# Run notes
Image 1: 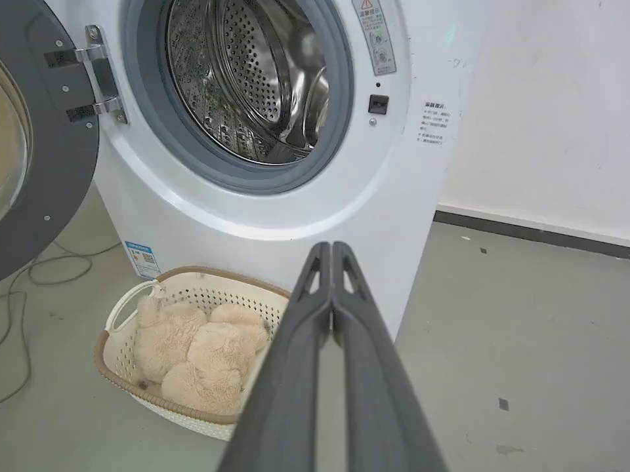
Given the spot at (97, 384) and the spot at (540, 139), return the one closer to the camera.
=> The spot at (97, 384).
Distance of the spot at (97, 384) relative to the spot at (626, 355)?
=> 107.8 centimeters.
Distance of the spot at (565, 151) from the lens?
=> 77.8 centimeters.
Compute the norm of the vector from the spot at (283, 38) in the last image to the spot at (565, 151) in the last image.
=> 74.7 centimeters.
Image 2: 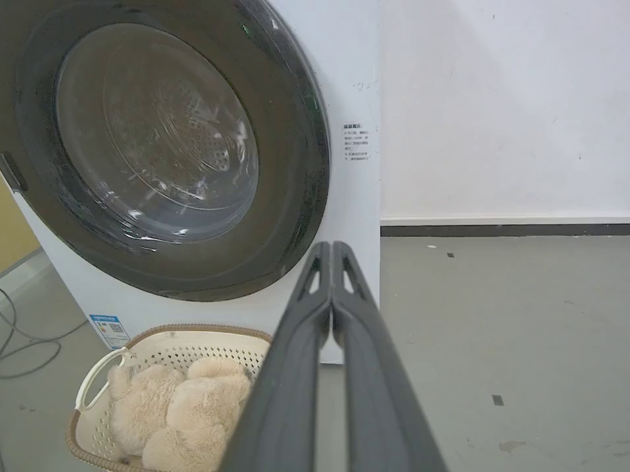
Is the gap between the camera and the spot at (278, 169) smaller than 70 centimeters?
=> Yes.
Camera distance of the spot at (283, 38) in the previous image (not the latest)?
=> 72.7 centimeters.
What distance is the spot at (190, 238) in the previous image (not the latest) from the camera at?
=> 62.3 centimeters.
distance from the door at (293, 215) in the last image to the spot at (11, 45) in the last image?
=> 40.2 centimeters.
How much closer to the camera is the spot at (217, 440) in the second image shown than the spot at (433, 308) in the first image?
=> 27.9 centimeters.
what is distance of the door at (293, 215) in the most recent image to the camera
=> 42.5 centimeters.
